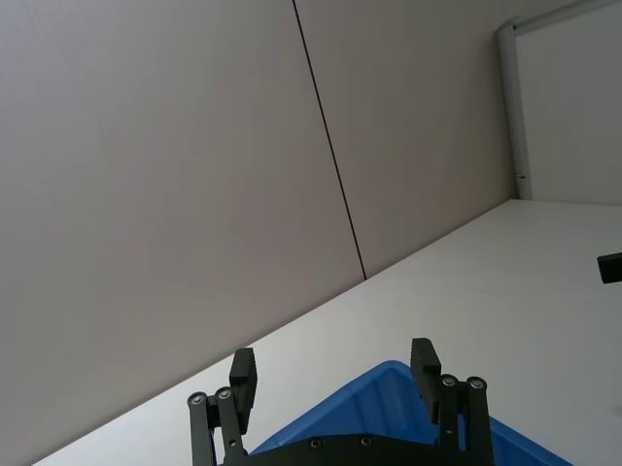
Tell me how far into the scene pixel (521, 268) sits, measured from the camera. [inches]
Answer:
22.4 in
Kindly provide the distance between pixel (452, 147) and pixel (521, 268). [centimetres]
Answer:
27.5 cm
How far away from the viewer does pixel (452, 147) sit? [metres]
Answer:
0.734 m
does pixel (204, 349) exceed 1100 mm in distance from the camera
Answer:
nope
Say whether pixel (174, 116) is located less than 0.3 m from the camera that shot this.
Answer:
nope
